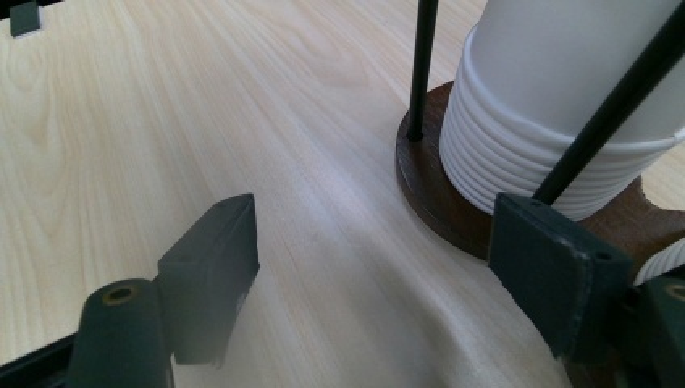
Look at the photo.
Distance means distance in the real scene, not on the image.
Input: how far between pixel (228, 112) and pixel (495, 351)
Round it. Say it as you would aloud.
Output: eighteen centimetres
Input: If I'm looking through this camera, how far away is pixel (228, 112)? Round it. Say it as you would aloud.
Output: twenty-one centimetres
Input: How long would a straight line from pixel (456, 23) to pixel (193, 254) be? Round it. Say it as you would aloud.
Output: twenty-four centimetres
Input: How far away from the viewer does pixel (193, 254) sit? Round it. Say it as you would aloud.
Output: seven centimetres
Input: What distance separates pixel (456, 23) from the camera? Round it. Say it as you would aloud.
Output: twenty-four centimetres
Input: Now determine: pixel (254, 164) or pixel (495, 351), which is farther from the camera?
Output: pixel (254, 164)
Input: what is distance of pixel (380, 25) to the camera
Round it. Say it as you would aloud.
Output: twenty-four centimetres
